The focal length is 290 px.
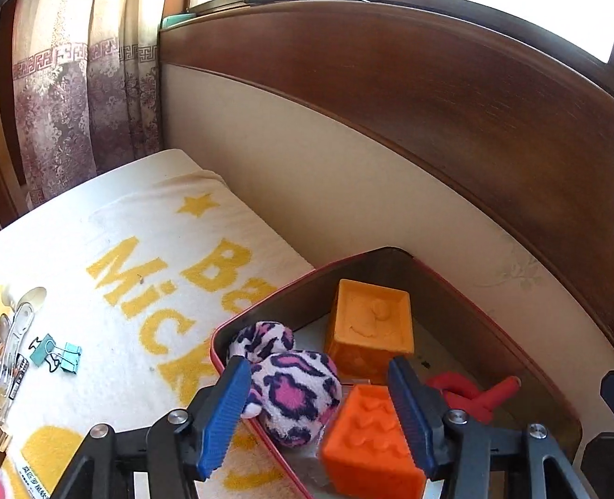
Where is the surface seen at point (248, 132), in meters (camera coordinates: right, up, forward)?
(-0.081, 0.165, 0.370)

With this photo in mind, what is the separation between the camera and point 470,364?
200 mm

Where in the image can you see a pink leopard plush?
(287, 378)

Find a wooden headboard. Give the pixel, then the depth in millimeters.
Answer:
(477,123), 139 millimeters

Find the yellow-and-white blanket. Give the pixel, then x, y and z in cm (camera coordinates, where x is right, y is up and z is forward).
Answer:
(129, 262), at (-19.0, -0.8, 26.3)

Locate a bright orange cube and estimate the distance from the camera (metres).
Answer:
(370, 452), 0.105 metres

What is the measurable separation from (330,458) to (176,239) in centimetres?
26.9

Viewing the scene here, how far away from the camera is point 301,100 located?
0.259m

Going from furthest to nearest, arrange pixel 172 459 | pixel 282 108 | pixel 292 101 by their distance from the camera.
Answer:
1. pixel 282 108
2. pixel 292 101
3. pixel 172 459

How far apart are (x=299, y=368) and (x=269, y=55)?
0.313 m

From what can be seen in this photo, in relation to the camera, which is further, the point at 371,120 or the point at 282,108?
the point at 282,108

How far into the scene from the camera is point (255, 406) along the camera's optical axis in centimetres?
11.2

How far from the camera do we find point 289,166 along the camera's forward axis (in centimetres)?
32.3

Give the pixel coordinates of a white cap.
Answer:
(34, 297)

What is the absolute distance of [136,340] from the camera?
19.9 centimetres

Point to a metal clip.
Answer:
[69,357]

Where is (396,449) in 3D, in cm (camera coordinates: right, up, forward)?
(4.2, -9.2, 10.4)

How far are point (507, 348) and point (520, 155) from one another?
0.143 metres

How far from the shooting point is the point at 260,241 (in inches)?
12.03

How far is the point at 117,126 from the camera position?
2.020 feet

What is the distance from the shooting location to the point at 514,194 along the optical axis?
0.136 meters

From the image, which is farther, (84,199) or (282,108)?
(84,199)

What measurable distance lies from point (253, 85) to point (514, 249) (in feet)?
1.079
